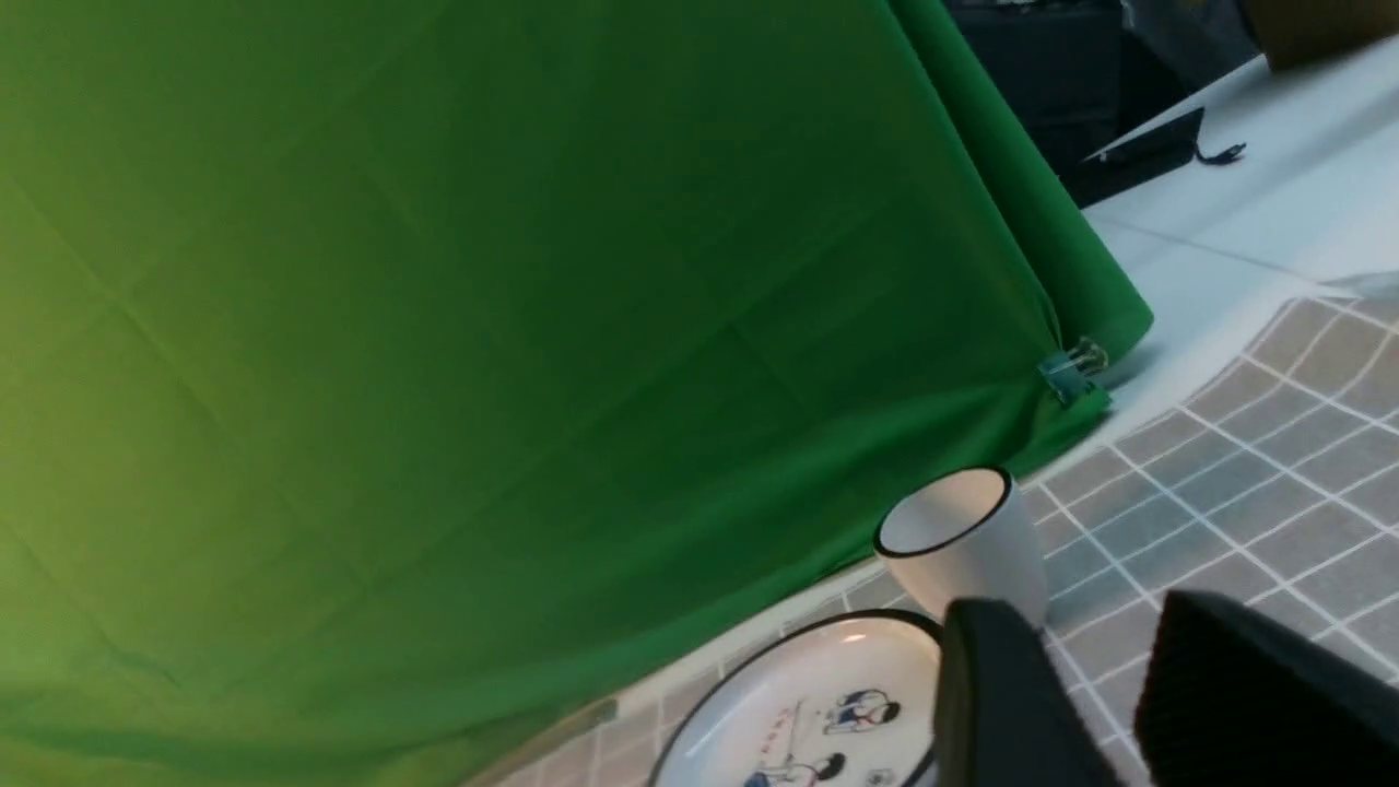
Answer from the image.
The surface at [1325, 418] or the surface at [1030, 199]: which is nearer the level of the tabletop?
The surface at [1325, 418] is lower.
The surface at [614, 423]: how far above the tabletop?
Its height is 0.170m.
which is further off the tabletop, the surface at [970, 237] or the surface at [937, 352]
The surface at [970, 237] is higher.
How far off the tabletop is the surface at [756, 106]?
It's 0.295m up.
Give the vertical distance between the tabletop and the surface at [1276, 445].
It's 0.000m up.
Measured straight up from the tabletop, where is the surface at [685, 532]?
It's 0.078m up.
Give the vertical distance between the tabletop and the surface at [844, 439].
It's 0.080m up.
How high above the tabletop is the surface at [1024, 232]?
Its height is 0.135m.
